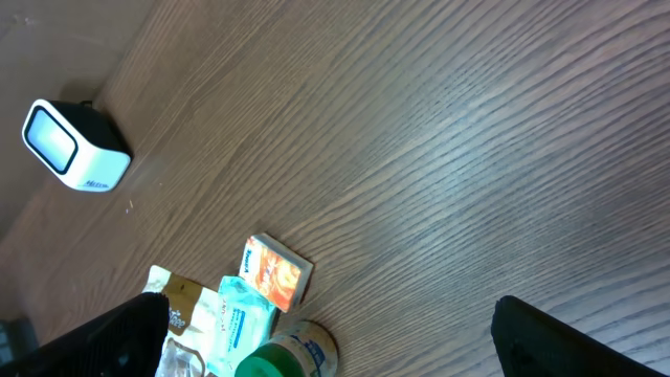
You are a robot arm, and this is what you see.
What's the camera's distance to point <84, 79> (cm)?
Approximately 52.4 centimetres
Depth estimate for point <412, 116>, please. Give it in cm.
Approximately 30.6 centimetres
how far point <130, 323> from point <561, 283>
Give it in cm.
Approximately 28.6 centimetres
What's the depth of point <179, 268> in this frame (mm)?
Approximately 470 millimetres
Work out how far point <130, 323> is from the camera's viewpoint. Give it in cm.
Approximately 7.8 centimetres
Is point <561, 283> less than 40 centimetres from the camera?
Yes
